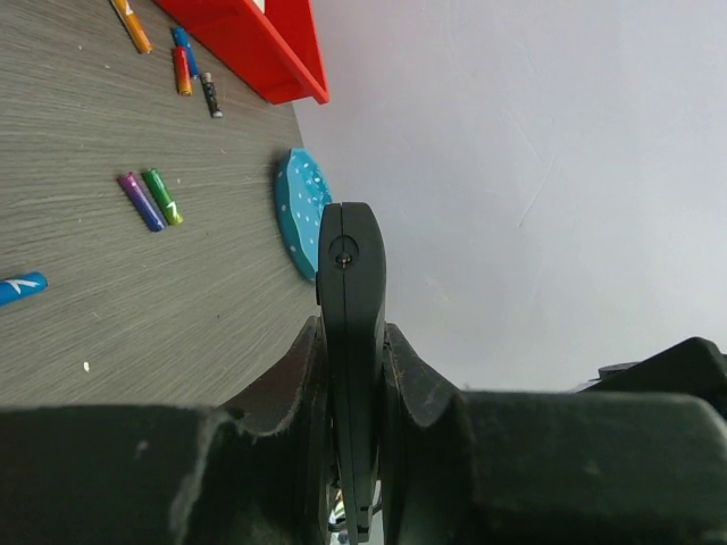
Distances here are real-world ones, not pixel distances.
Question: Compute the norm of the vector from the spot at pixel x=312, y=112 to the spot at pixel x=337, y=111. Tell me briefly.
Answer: Best guess: 4.2 centimetres.

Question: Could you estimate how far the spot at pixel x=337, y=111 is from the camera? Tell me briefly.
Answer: 72.8 centimetres or so.

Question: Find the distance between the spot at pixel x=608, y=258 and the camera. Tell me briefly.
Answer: Roughly 71.7 centimetres.

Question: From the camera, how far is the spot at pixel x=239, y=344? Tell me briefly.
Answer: Somewhere near 39.3 centimetres.

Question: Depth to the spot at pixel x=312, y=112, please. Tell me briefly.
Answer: 73.4 centimetres or so.

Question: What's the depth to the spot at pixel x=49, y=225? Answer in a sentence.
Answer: It's roughly 23.4 centimetres from the lens.

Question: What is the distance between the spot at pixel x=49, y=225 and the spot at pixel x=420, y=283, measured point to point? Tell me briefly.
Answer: Best guess: 60.4 centimetres.

